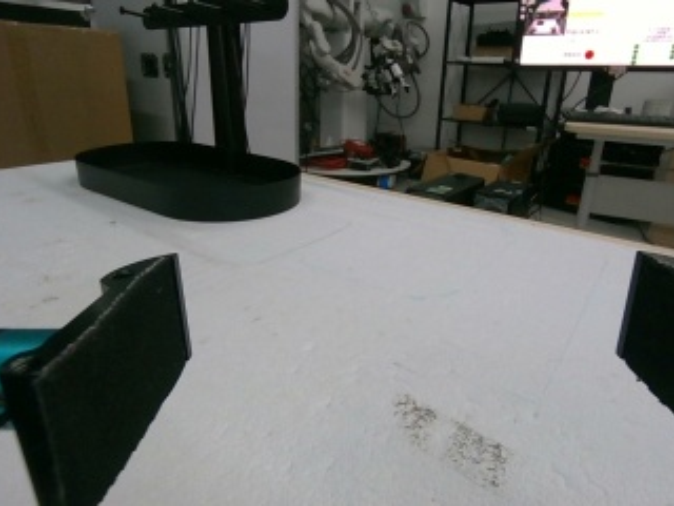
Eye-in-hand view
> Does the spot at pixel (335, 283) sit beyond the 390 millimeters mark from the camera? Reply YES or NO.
NO
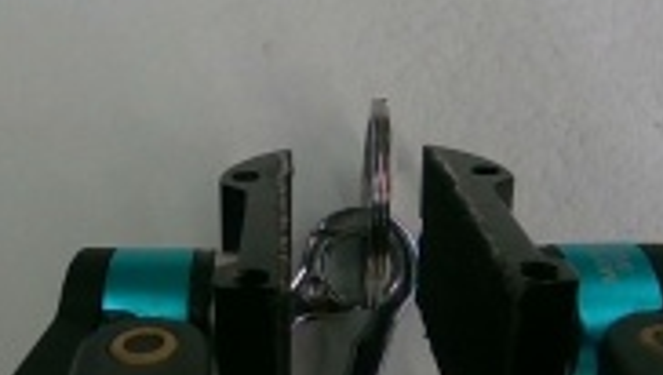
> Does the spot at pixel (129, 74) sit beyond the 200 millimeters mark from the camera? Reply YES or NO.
NO
